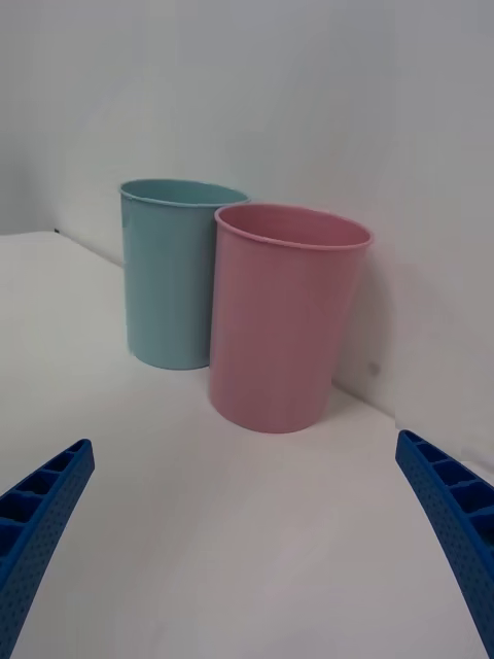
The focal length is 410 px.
The point at column 386, row 375 sits deeper in the scene than the pink bin seen at column 284, row 319, by 4.4 in.
Going straight from the point at column 386, row 375 to the pink bin seen at column 284, row 319 covers 7.5 in.
Relative to the camera, the point at column 409, row 601 sits at a depth of 12.4 in.
Taking the point at column 427, row 115 as the reference, the point at column 47, row 128 is farther away by 19.4 in.
Of the point at column 403, row 569 and the point at column 45, row 129, the lower depth value goes to the point at column 403, row 569.
The distance from the camera to the point at column 337, row 148 is 18.1 in.
